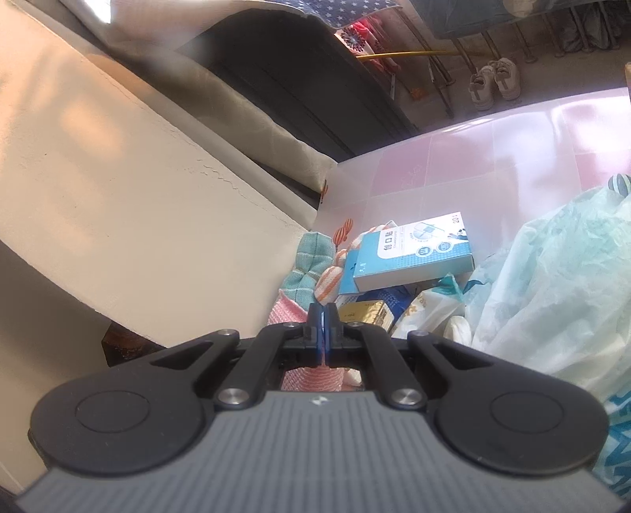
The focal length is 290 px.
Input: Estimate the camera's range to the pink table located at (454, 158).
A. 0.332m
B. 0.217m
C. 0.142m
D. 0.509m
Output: A
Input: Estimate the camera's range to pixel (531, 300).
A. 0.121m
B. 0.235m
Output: A
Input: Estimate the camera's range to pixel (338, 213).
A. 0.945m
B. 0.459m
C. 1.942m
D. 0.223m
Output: B
